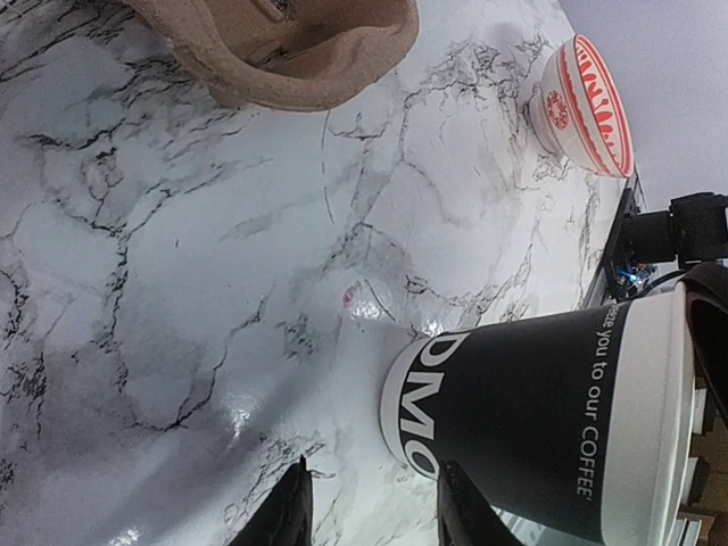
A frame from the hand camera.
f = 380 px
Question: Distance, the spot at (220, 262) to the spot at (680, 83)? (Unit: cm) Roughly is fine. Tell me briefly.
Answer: They're about 64 cm apart.

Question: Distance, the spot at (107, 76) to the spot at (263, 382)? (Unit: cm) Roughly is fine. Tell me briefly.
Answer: They're about 12 cm apart.

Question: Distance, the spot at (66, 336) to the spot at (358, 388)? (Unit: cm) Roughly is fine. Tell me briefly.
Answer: They're about 11 cm apart.

